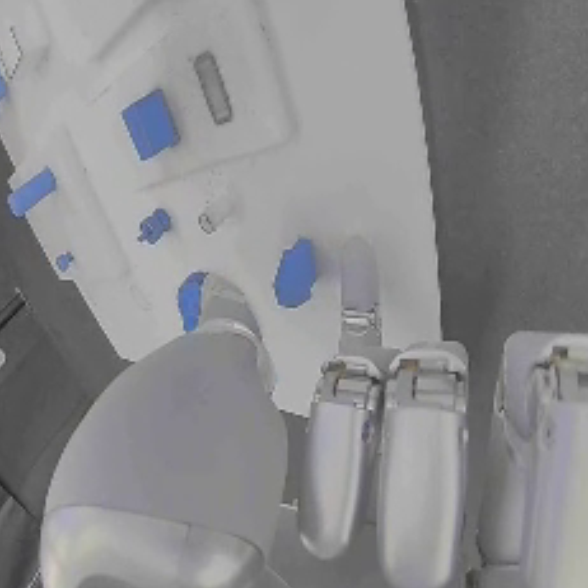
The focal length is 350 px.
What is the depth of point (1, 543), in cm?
86.1
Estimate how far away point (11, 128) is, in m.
0.26
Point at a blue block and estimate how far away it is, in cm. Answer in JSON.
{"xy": [148, 120], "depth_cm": 14.0}
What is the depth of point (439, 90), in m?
0.10
